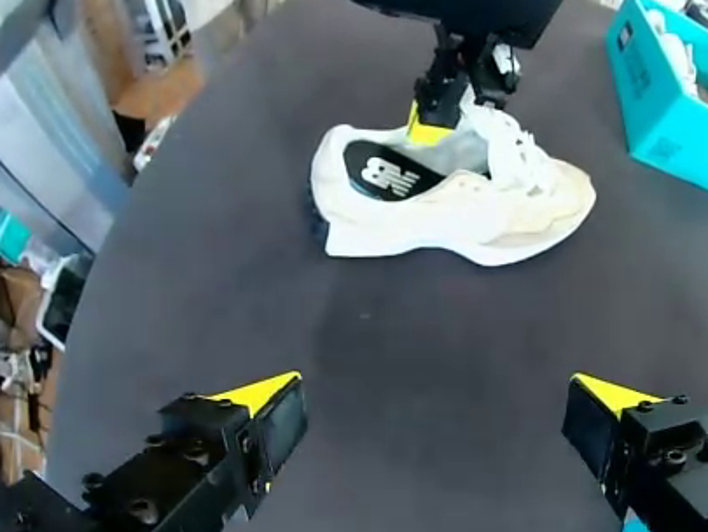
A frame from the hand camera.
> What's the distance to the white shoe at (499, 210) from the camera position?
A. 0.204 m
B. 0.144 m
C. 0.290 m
C.
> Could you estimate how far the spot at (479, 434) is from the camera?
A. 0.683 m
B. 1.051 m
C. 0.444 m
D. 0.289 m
D.
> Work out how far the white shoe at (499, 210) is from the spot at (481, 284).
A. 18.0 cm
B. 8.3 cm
B.
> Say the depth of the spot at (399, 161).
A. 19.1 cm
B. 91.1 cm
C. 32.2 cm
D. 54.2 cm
C.
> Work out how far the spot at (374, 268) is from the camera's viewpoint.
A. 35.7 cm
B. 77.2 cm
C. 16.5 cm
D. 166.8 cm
A.
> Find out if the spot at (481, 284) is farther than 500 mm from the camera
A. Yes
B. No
B.
